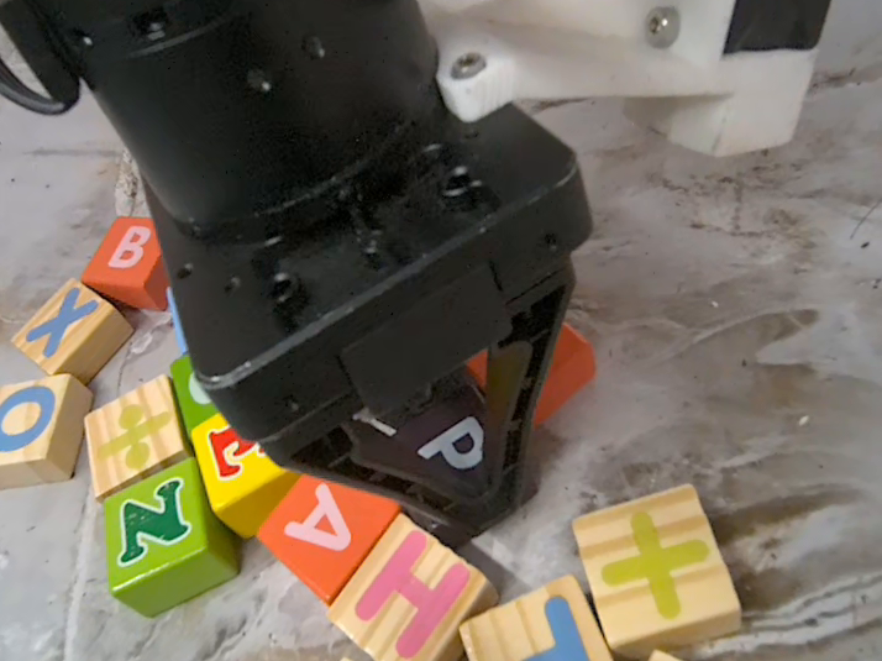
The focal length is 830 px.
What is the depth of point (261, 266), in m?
0.134
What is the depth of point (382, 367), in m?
0.126
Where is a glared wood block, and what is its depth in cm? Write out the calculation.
Pixel: (652, 556)
Edges: (592, 593), (721, 555)
Size in pixels = √((721 - 592)² + (593 - 555)²) = 134 px
Actual size ≈ 3.0 cm
Distance from the camera = focal length × actual size / size in pixels = 830 × 3.0 / 134 = 18.6 cm
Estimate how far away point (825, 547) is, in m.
0.193
